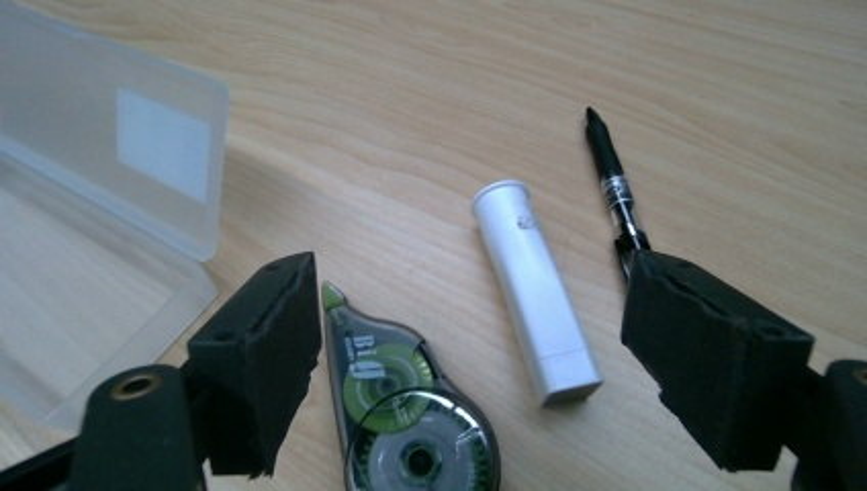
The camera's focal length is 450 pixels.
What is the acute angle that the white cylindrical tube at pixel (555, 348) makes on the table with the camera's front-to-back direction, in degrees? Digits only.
8
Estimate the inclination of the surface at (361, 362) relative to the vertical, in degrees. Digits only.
89
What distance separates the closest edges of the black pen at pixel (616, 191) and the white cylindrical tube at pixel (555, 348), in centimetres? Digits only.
3.7
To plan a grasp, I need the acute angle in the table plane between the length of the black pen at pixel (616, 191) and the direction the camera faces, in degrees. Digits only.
1
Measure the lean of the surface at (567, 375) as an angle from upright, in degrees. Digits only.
87
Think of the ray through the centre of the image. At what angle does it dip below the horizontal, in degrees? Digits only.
54
